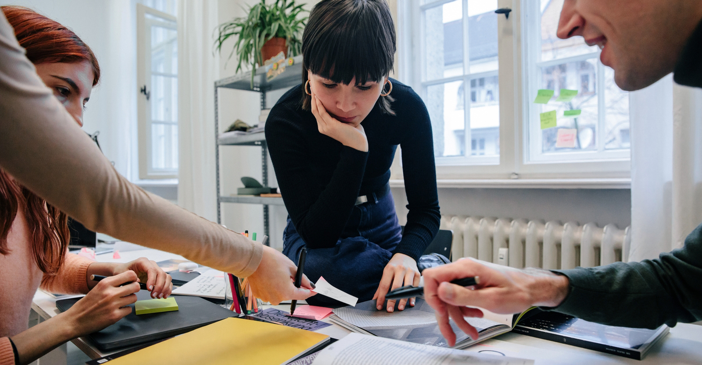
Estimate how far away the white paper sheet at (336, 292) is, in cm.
86.3
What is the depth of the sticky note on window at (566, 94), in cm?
192.0
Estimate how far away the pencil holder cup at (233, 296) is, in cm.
93.6
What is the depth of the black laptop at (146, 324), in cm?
76.4
